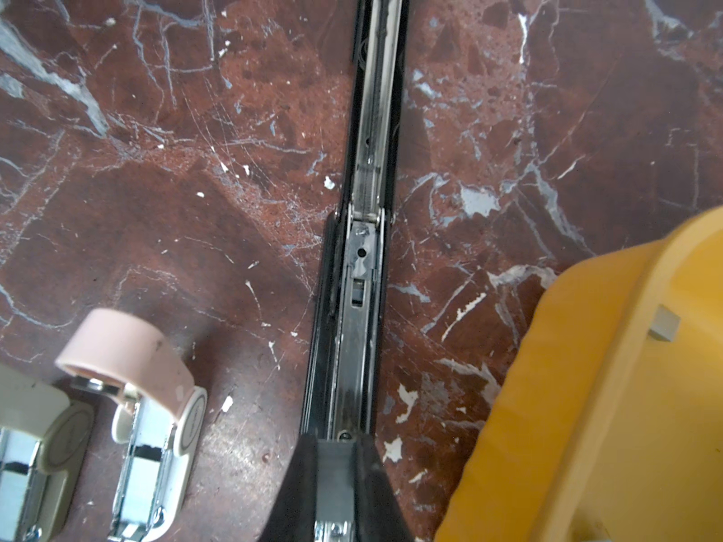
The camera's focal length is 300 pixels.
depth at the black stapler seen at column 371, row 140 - 0.134 m.
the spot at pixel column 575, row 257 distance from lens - 0.172 m.
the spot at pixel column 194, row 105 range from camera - 0.149 m.
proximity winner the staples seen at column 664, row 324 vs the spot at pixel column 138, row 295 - The spot at pixel column 138, row 295.
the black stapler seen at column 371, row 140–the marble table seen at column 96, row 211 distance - 0.136 m.
